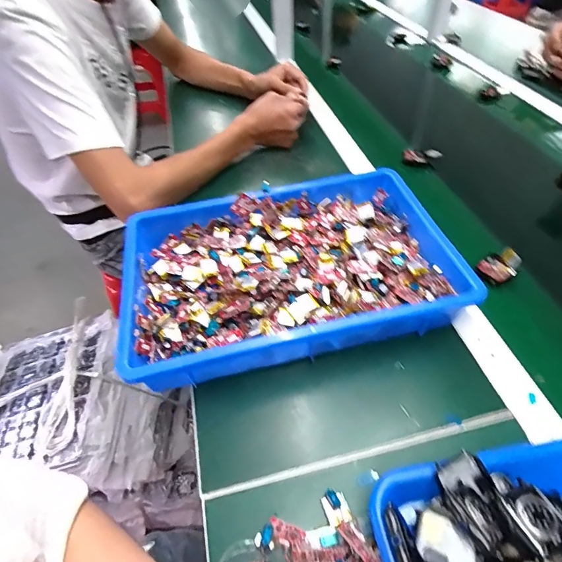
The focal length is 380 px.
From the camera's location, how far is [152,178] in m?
0.70

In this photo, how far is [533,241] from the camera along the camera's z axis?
1242 mm

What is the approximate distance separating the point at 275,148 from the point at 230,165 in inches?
3.64

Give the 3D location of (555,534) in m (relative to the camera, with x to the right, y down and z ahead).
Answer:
(0.180, 0.167, 0.252)

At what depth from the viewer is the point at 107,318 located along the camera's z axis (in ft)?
2.70

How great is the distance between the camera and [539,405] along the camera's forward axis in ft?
1.19

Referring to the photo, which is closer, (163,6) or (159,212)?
(159,212)

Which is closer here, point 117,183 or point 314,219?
point 314,219

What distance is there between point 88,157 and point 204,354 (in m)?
0.43

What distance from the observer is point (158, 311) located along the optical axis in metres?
0.46

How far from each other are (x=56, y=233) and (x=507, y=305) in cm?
92.5

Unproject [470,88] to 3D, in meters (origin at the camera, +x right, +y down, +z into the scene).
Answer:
(0.431, -0.439, 0.872)

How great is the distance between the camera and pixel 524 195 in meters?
0.83

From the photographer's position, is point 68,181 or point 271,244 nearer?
point 271,244

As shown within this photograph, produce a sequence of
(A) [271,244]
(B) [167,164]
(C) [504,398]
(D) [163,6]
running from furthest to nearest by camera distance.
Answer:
1. (D) [163,6]
2. (B) [167,164]
3. (A) [271,244]
4. (C) [504,398]

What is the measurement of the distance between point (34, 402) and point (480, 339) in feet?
2.61

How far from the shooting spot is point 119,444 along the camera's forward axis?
0.70m

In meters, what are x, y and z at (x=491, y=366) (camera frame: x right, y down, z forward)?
(0.213, 0.087, 0.388)

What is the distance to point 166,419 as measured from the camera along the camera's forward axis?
0.84 meters

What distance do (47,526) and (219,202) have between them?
0.38 metres

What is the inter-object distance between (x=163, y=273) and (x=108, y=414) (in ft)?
1.22

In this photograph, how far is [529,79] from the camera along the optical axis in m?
0.89

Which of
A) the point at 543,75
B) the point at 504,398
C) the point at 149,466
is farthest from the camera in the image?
the point at 543,75
